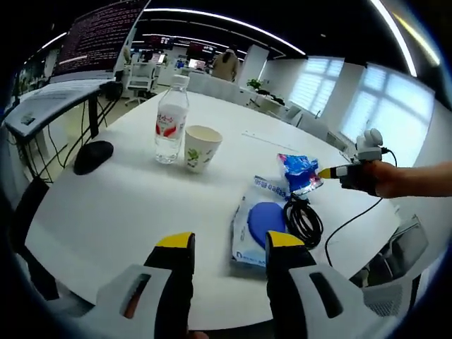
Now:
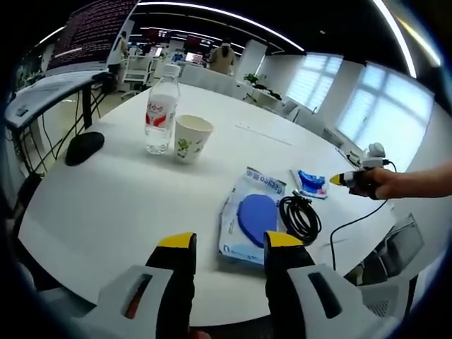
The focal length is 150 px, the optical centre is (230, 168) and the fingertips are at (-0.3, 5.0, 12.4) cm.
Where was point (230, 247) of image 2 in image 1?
[242, 253]
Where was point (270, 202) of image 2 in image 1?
[278, 209]
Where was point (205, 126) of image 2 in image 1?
[214, 137]
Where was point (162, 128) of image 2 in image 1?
[172, 139]
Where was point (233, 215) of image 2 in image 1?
[244, 223]
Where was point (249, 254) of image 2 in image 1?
[260, 259]
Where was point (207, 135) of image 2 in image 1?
[217, 146]
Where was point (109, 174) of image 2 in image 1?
[120, 183]
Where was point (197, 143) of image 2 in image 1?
[207, 154]
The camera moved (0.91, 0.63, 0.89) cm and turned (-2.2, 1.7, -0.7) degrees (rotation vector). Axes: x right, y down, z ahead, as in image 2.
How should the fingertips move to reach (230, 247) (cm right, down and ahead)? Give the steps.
In image 1: (242, 253)
Lens distortion: too large to triangulate
Depth ≈ 17.2 cm
Right of the camera ≈ 0.0 cm
Down from the camera ≈ 10.1 cm
Offset = (right, down, depth) − fingertips = (0.0, 10.1, 17.2) − (-0.3, 5.0, 12.4) = (0.3, 5.1, 4.8) cm
Is that point where the fingertips would close? no
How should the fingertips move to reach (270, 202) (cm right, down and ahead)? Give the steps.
In image 1: (278, 209)
Lens distortion: small
Corrected for the turn = (278, 209) rotated by (2.2, -1.7, 0.7) degrees = (272, 203)
Parallax in x = 272 − 270 = 2 px, too small to triangulate
Depth ≈ 27.4 cm
Right of the camera ≈ 7.6 cm
Down from the camera ≈ 6.5 cm
Offset = (right, down, depth) − fingertips = (7.6, 6.5, 27.4) − (-0.3, 5.0, 12.4) = (7.9, 1.5, 15.0) cm
Is that point where the fingertips would close? no
